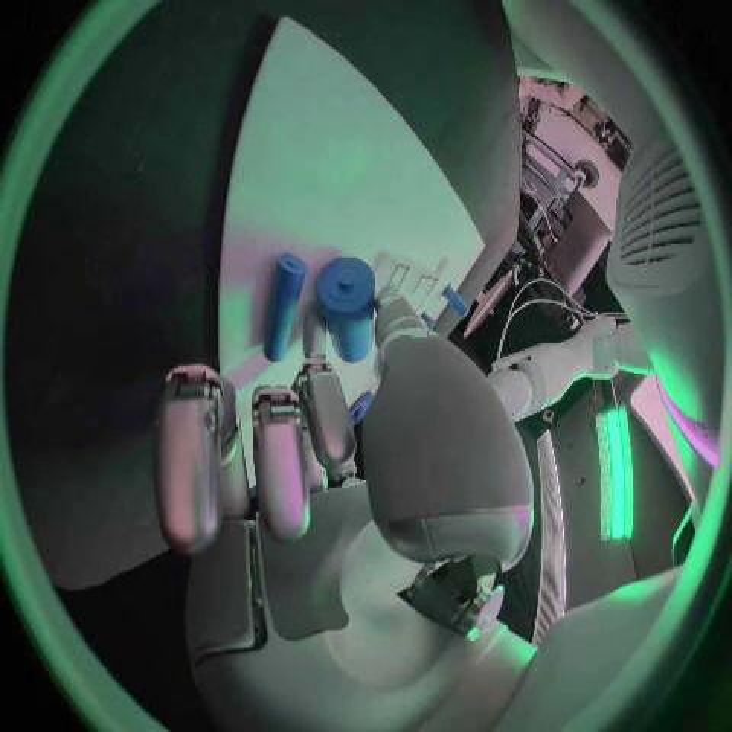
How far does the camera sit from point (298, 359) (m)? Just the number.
0.154
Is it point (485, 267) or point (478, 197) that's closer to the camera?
point (478, 197)
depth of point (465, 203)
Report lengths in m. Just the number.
0.166
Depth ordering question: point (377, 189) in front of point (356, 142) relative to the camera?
No
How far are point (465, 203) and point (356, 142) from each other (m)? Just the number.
0.152
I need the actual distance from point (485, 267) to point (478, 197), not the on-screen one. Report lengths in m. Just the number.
0.315
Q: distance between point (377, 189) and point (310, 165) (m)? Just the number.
0.044
